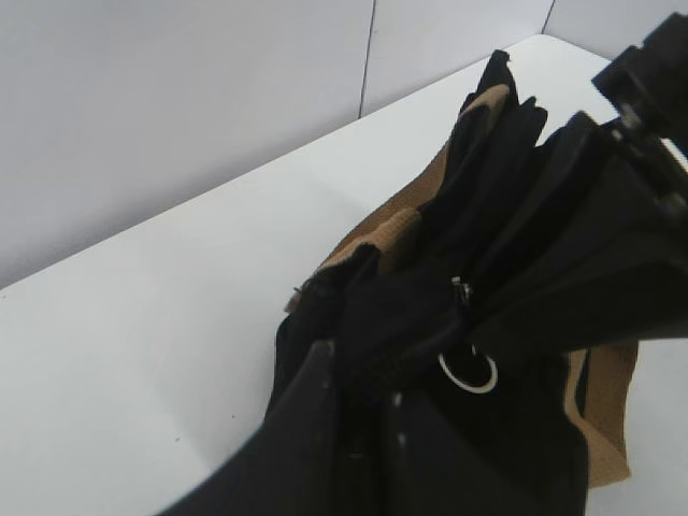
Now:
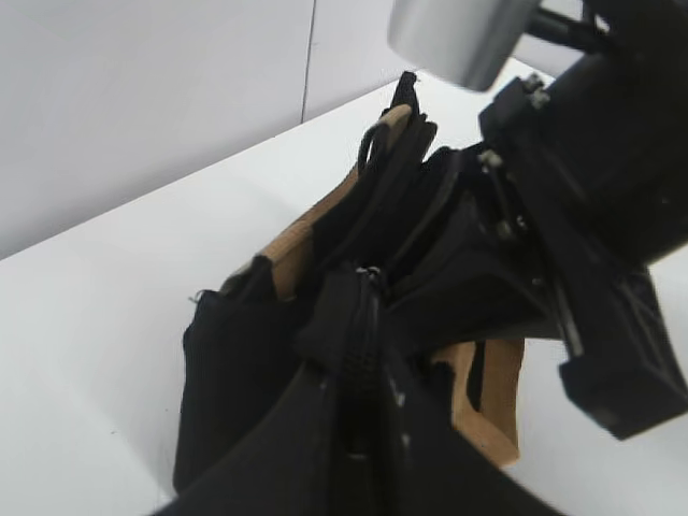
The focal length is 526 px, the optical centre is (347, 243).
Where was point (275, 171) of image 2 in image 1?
[337, 165]
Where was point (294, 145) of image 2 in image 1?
[355, 138]
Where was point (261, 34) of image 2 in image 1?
[322, 22]
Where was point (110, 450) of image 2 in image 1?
[181, 462]
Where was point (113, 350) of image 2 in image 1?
[180, 354]
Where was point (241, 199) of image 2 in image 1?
[303, 195]
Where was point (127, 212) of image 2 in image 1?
[188, 209]
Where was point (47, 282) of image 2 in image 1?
[111, 281]
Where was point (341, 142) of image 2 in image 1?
[404, 134]
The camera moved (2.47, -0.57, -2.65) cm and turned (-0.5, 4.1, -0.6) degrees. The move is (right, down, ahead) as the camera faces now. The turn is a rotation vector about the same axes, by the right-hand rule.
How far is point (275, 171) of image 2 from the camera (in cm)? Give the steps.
Match in image 1: (337, 165)
Lens distortion: small
Without the rotation = (337, 165) rotated by (0.5, -4.1, 0.6) degrees = (300, 160)
Disparity in x = 300 - 275 = 25 px
Pixels from centre = 300 - 347 = -47 px
Depth = (focal length × move right - pixels from centre × move ahead) / disparity = (526 × 2.47 - (-47) × (-2.65)) / 25 = (1299.22 - 124.55) / 25 = 1174.67 / 25 = 47.0 cm
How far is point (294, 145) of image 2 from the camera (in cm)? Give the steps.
Match in image 1: (355, 138)
Lens distortion: small
Without the rotation = (355, 138) rotated by (0.5, -4.1, 0.6) degrees = (318, 133)
Disparity in x = 318 - 294 = 24 px
Pixels from centre = 318 - 347 = -29 px
Depth = (focal length × move right - pixels from centre × move ahead) / disparity = (526 × 2.47 - (-29) × (-2.65)) / 24 = (1299.22 - 76.85) / 24 = 1222.37 / 24 = 50.9 cm
